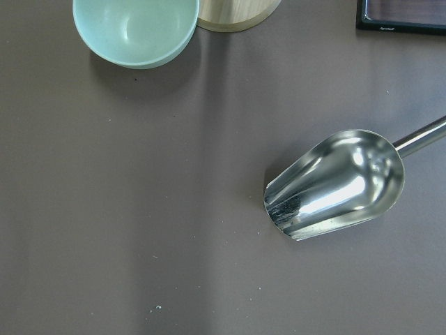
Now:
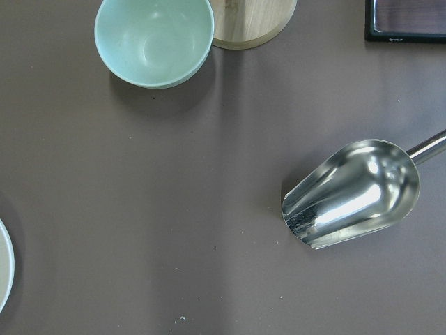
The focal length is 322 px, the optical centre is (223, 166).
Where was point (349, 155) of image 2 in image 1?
[334, 146]
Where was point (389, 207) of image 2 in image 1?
[373, 200]
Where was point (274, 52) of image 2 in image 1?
[263, 36]
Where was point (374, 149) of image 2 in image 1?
[360, 139]
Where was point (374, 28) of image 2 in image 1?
[365, 16]
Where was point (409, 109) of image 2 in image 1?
[397, 100]
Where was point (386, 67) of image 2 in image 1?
[376, 56]
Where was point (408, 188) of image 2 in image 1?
[393, 181]
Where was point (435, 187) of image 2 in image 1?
[420, 181]
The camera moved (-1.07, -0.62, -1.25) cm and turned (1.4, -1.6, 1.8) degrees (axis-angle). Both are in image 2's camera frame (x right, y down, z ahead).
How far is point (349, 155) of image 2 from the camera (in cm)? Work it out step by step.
Match in image 1: (334, 146)
Lens distortion: small
Corrected for the turn = (334, 146) rotated by (-1.4, 1.6, -1.8) degrees = (343, 150)
Shift in x = 343 − 349 = -6 px, too small to triangulate
Depth by eye ≈ 35.7 cm
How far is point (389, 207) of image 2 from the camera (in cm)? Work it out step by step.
Match in image 1: (373, 200)
Lens distortion: small
Corrected for the turn = (373, 200) rotated by (-1.4, 1.6, -1.8) degrees = (386, 204)
Shift in x = 386 − 389 = -3 px, too small to triangulate
Depth by eye ≈ 35.0 cm
